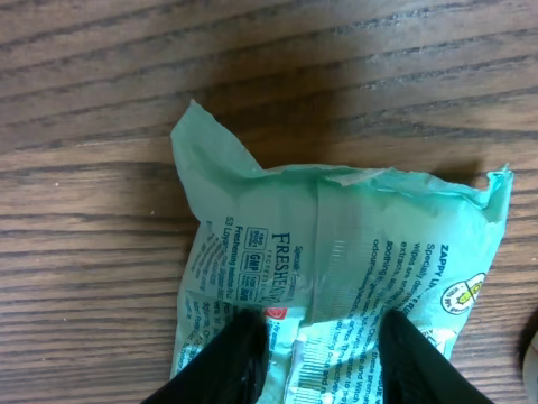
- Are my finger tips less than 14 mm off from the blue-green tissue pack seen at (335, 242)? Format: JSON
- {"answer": false}
